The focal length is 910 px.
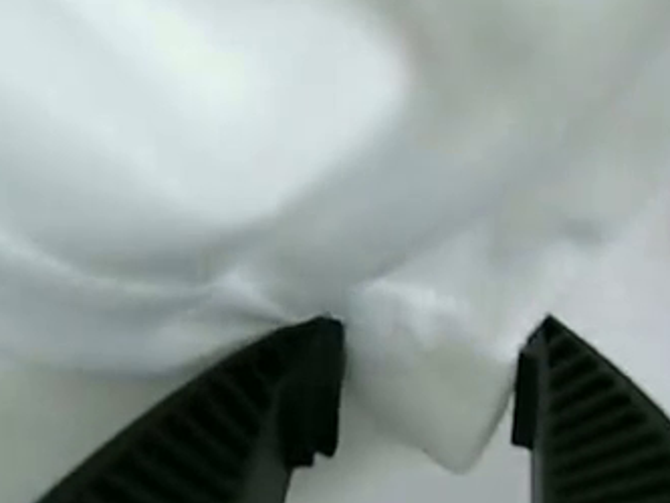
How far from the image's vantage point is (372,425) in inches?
5.55

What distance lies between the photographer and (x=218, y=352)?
0.143 m

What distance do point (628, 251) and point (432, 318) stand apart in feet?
0.115

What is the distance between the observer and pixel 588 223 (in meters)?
0.135

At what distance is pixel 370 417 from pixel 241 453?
0.027 metres

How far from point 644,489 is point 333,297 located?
5.6 centimetres

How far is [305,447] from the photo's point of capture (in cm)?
13.9

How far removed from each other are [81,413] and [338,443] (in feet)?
0.133

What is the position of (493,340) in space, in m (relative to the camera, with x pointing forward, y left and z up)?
(0.140, -0.024, -0.014)

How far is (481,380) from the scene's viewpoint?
14.0 cm

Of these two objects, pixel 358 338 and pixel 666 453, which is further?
pixel 358 338

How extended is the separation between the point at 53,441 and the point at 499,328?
2.59 inches

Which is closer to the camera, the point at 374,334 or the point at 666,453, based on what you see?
the point at 666,453

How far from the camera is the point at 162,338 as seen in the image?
0.459 feet

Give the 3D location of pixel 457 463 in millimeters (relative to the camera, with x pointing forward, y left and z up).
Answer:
(134, -18, -31)

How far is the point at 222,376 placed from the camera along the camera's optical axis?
0.436 feet

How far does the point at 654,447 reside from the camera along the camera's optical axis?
0.115 meters

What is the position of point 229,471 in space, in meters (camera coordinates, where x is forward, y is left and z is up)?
(0.117, 0.013, -0.028)

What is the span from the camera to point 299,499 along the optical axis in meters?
0.129

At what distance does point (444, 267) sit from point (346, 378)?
2.3 cm
